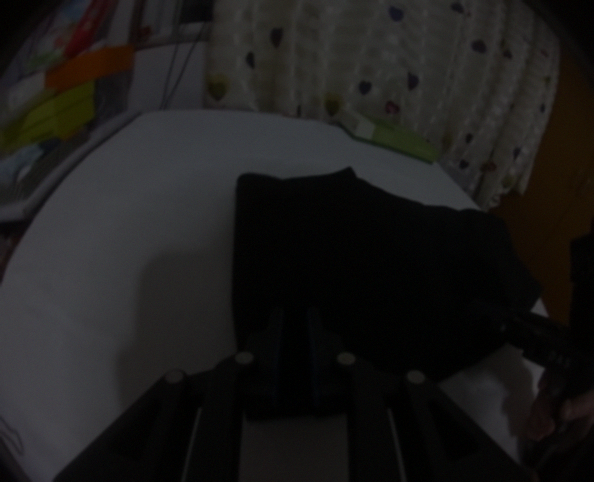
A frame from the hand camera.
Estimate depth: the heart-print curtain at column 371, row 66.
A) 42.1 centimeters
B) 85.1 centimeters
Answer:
A
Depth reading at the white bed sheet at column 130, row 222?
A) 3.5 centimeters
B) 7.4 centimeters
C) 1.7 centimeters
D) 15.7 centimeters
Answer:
D
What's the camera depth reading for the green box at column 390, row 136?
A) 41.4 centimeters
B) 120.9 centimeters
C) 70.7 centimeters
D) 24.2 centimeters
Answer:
A
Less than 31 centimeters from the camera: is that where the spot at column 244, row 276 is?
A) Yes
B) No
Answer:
A
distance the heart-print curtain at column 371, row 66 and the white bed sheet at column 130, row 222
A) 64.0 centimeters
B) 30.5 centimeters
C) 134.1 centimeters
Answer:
A
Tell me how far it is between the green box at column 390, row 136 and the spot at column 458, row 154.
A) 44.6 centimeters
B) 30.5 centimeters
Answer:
A
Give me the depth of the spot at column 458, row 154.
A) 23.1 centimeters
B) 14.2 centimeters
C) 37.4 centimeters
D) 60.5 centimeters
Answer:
D
